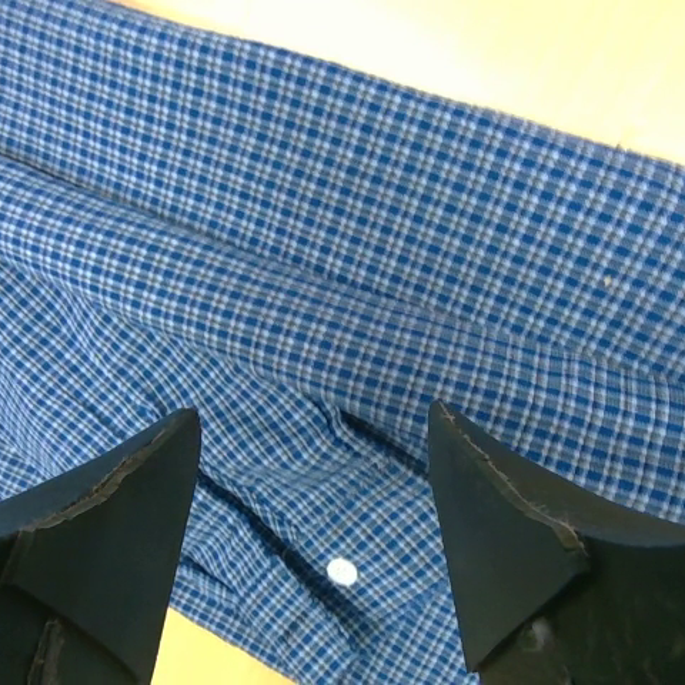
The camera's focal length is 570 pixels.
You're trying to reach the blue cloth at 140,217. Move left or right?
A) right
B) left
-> B
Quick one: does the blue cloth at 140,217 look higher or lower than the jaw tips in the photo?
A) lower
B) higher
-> B
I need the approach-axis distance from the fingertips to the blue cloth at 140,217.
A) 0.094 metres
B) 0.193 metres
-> A
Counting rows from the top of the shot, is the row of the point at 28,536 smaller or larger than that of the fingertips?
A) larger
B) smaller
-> A
